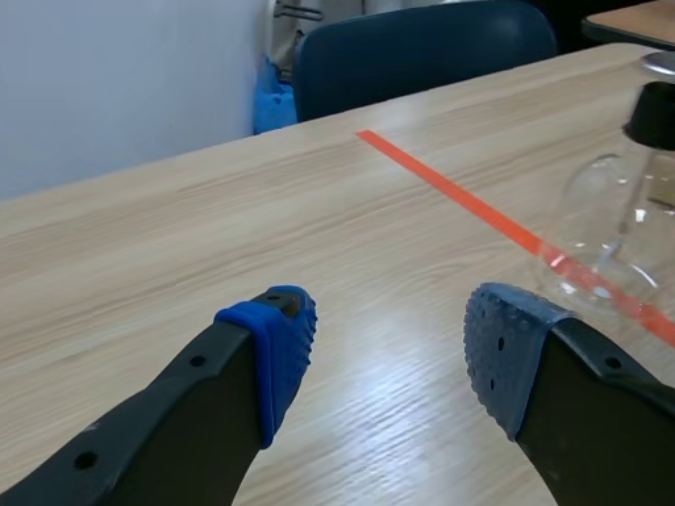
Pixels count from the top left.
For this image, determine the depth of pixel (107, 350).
Roughly 0.337 meters.
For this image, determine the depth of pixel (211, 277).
Roughly 0.394 meters.
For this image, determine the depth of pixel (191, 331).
Roughly 0.347 meters.
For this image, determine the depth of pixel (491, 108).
Roughly 0.630 meters.
